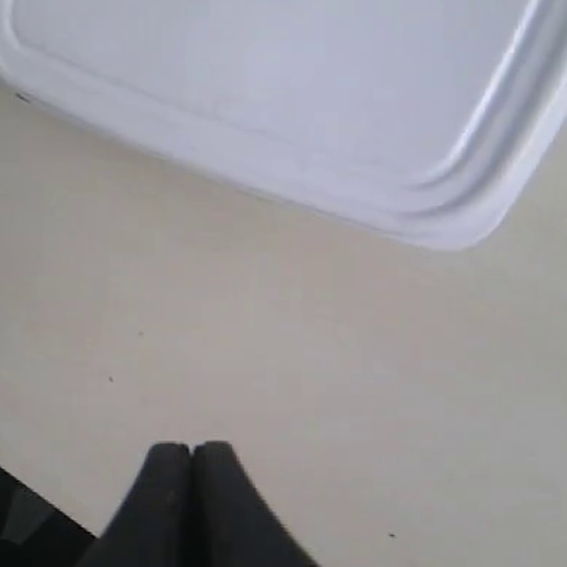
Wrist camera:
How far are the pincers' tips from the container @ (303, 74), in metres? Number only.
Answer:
0.129
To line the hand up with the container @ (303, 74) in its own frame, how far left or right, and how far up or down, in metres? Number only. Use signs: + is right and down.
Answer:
0.033, -0.060
